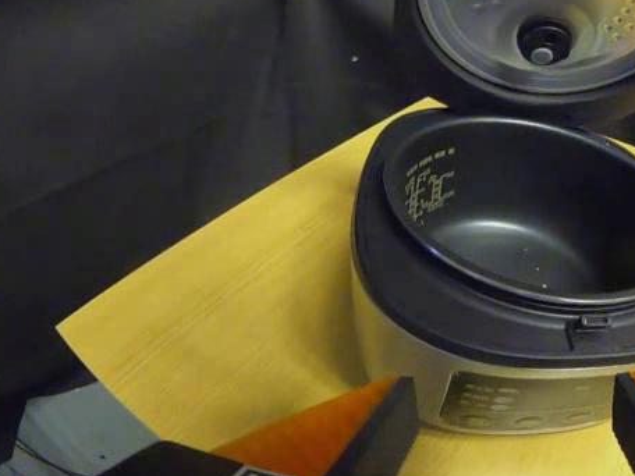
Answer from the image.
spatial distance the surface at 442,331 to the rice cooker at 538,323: 46 mm
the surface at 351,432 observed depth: 118 mm
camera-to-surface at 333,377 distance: 316 mm
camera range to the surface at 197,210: 941 mm
